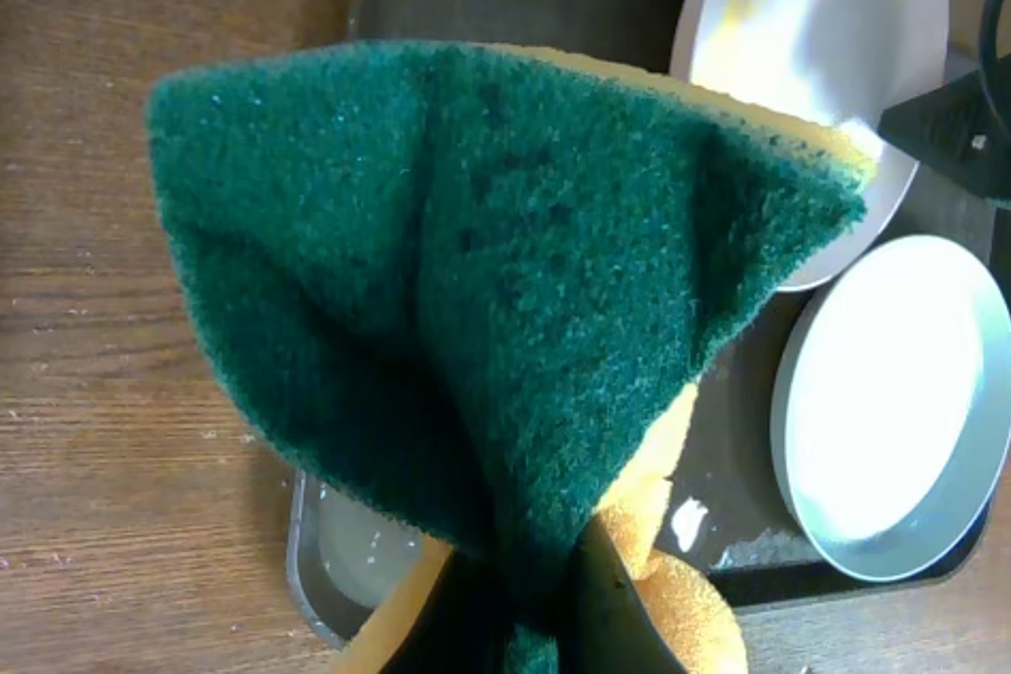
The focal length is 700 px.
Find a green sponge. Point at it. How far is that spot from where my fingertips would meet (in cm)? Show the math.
Where the fingertips would meet: pixel (535, 536), depth: about 9.5 cm
Green sponge: pixel (488, 227), depth: about 7.5 cm
Forward = object depth - fingertip depth = 7.5 - 9.5 = -2.0 cm
Right of the fingertips: about -0.5 cm
Down from the fingertips: about -4.0 cm
Straight-line distance = sqrt(forward^2 + right^2 + down^2) = sqrt((-2.0)^2 + (-0.5)^2 + (-4.0)^2) = 4.5 cm
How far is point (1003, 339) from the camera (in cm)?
41.6
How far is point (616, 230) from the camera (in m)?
0.075
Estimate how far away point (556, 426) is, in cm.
7.5
